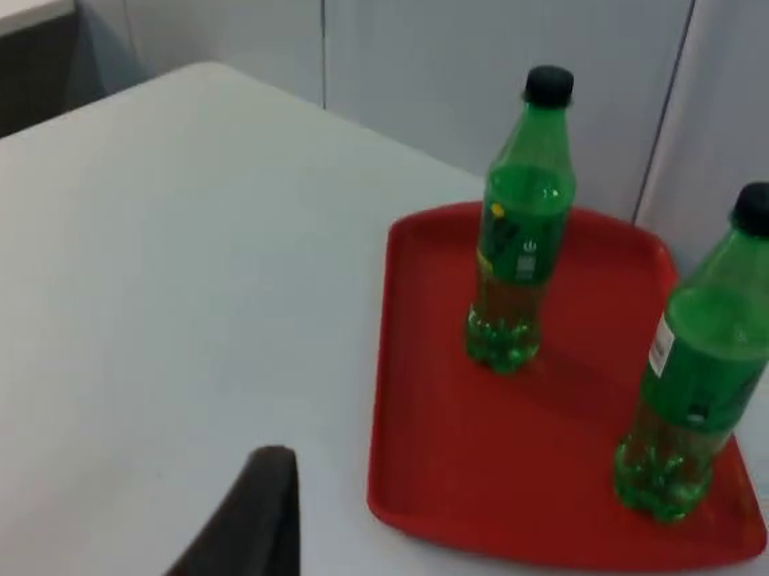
Could you tell me the width of the bottle at (531,178)?
My estimate is 55 mm.
